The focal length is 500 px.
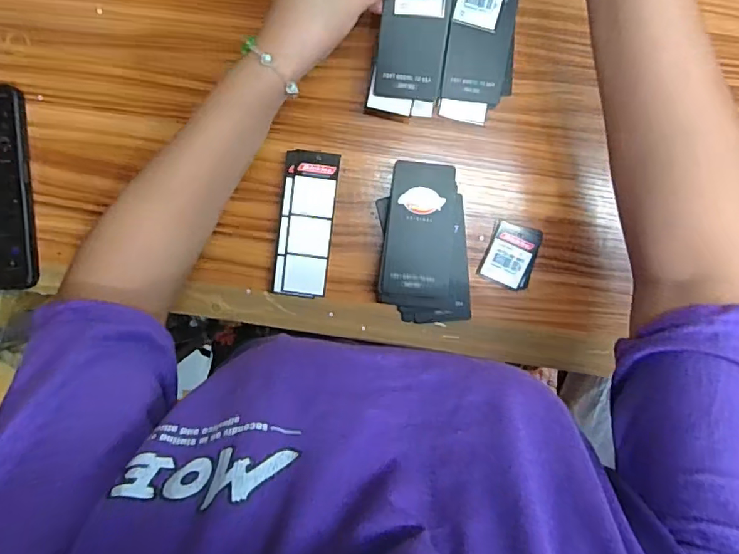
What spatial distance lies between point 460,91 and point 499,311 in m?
0.192

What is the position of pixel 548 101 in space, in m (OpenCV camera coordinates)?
(0.149, -0.146, 0.418)

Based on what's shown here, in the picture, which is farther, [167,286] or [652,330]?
[167,286]

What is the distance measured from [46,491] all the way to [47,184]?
1.035 feet

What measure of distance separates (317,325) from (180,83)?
0.261 m

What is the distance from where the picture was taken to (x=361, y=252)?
1.443 feet

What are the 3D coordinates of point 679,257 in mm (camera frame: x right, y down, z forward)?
(180, -11, 291)

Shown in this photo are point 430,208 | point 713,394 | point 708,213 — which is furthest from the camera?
point 430,208

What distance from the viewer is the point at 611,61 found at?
0.296 metres

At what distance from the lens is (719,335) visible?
0.853 ft

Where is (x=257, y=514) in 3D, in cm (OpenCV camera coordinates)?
(-4.9, 10.4, 22.0)

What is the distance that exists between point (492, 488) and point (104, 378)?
0.716ft

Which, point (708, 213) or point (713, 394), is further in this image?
point (708, 213)

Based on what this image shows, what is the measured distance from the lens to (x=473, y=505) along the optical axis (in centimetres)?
24.0

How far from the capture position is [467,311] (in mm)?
434

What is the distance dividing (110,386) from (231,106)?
0.186 meters

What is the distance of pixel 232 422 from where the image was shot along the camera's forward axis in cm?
26.0

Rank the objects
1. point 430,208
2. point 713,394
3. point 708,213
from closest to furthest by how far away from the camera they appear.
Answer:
point 713,394 → point 708,213 → point 430,208

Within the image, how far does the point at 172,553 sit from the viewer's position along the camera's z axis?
0.204m

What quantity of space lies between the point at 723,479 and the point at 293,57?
329mm

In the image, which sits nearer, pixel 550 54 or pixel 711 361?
pixel 711 361

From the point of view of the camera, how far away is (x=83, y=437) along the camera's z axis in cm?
25.6

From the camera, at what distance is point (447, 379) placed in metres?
0.308
